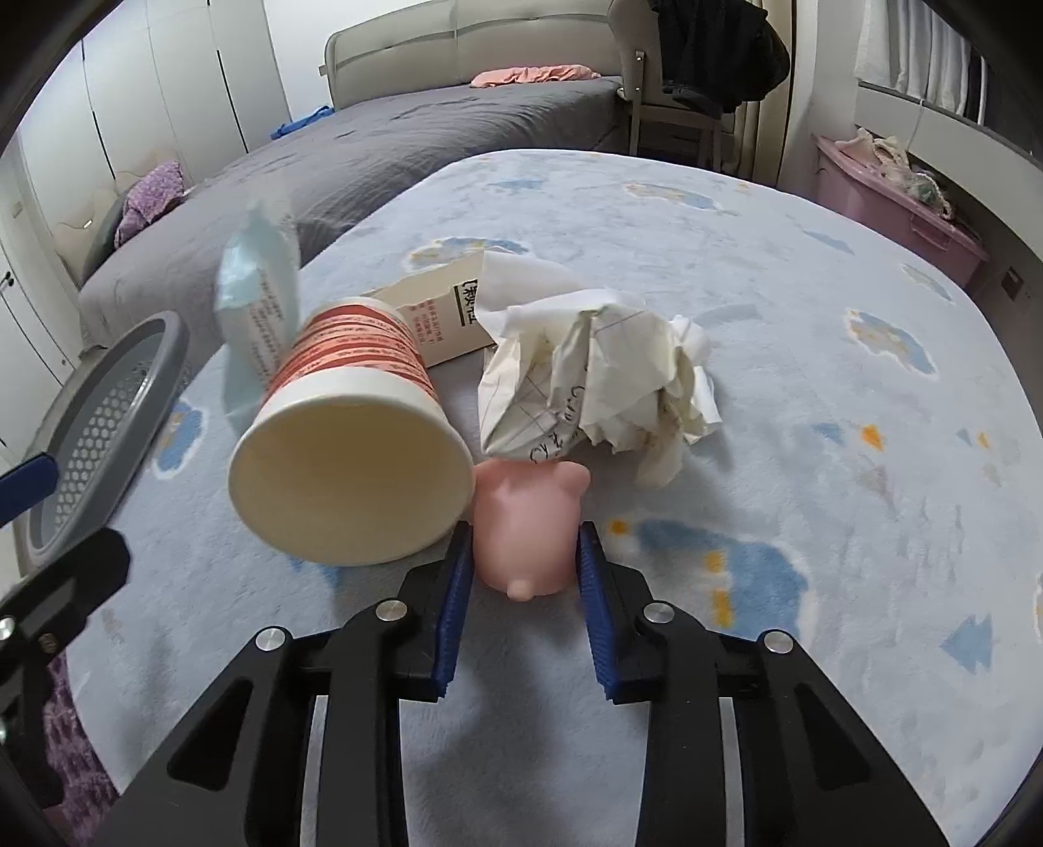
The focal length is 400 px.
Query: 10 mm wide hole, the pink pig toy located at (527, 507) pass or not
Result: No.
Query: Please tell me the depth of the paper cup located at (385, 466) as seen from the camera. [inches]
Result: 3.9 in.
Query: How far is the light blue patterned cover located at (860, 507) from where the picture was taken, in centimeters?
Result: 12.2 cm.
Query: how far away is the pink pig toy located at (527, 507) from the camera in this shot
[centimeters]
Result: 11.2 cm.
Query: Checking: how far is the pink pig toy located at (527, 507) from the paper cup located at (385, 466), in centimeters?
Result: 4.0 cm.
